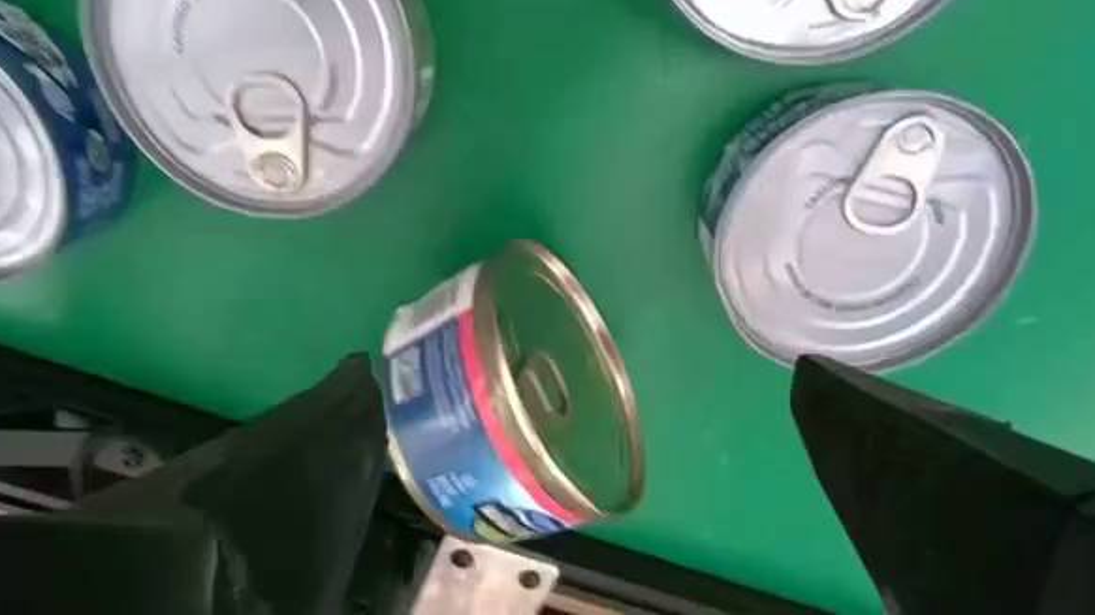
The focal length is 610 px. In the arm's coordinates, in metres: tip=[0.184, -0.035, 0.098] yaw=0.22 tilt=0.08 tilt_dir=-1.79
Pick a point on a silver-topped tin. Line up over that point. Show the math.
Silver-topped tin: at (256, 34)
Going straight down, the gripper lands at: (588, 201)
Gap right in the image ≈ -0.084 m
Gap up in the image ≈ 0.055 m
Image right, in the arm's axes = (cos(yaw), sin(yaw)) = (cos(0.22), sin(0.22)) = (0.976, 0.218)
Image up, in the arm's axes = (-sin(yaw), cos(yaw)) = (-0.218, 0.976)
Move = gap right × image right + gap up × image up = -0.084 × (0.976, 0.218) + 0.055 × (-0.218, 0.976) = (-0.094, 0.035) m
Target = tip + move = (0.184, -0.035) + (-0.094, 0.035) = (0.090, 0.000) m
Distance to move = √((-0.094)² + 0.035²) = 0.100 m
Lined up already (within 0.02 m)? 0.100 ≥ 0.02, so no
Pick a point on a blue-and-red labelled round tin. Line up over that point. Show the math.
Blue-and-red labelled round tin: at (34, 147)
Going straight down, the gripper lands at: (588, 201)
Gap right in the image ≈ -0.157 m
Gap up in the image ≈ 0.025 m
Image right, in the arm's axes = (cos(yaw), sin(yaw)) = (cos(0.22), sin(0.22)) = (0.976, 0.218)
Image up, in the arm's axes = (-sin(yaw), cos(yaw)) = (-0.218, 0.976)
Move = gap right × image right + gap up × image up = -0.157 × (0.976, 0.218) + 0.025 × (-0.218, 0.976) = (-0.159, -0.010) m
Target = tip + move = (0.184, -0.035) + (-0.159, -0.010) = (0.025, -0.045) m
Distance to move = √((-0.159)² + (-0.010)²) = 0.159 m
Lined up already (within 0.02 m)? 0.159 ≥ 0.02, so no
